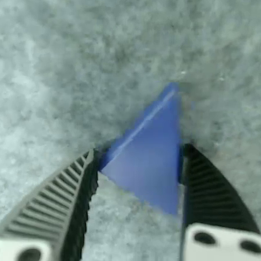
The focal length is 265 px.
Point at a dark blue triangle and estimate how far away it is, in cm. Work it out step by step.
Position in the image: (148, 161)
Edge pixels: (110, 146), (179, 149)
Apparent size = √((179 - 110)² + (149 - 146)²) = 69 px
Actual size ≈ 2.8 cm
Distance from the camera = focal length × actual size / apparent size = 265 × 2.8 / 69 = 10.8 cm
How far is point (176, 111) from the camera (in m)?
0.101
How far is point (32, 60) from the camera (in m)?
0.096
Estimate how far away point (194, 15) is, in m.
0.092
